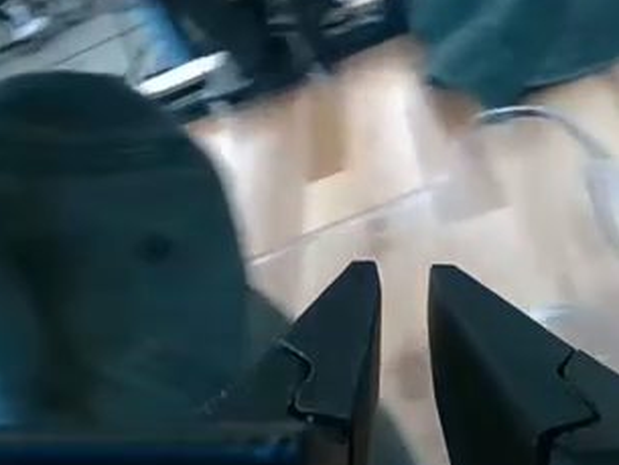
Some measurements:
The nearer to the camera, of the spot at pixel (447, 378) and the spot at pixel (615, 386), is the spot at pixel (615, 386).
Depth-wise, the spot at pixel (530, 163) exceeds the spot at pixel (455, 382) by 0.345 meters.
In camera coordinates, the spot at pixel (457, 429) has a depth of 0.086 meters.
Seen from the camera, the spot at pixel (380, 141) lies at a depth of 0.537 meters.
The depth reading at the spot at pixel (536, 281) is 0.351 meters.
